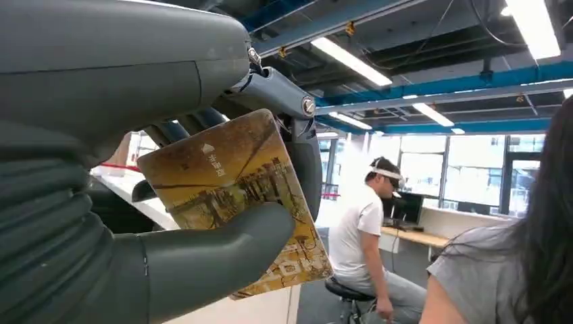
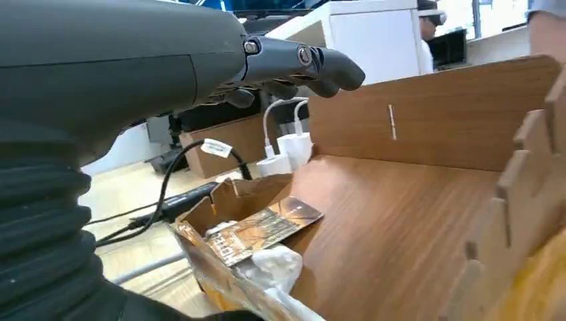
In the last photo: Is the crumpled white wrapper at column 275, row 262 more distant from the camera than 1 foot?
No
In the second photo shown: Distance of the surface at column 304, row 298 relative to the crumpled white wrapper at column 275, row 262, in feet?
0.1 feet
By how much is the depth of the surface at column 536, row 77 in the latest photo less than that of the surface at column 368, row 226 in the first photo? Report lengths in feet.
4.8 feet
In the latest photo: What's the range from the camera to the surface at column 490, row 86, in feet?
0.5 feet
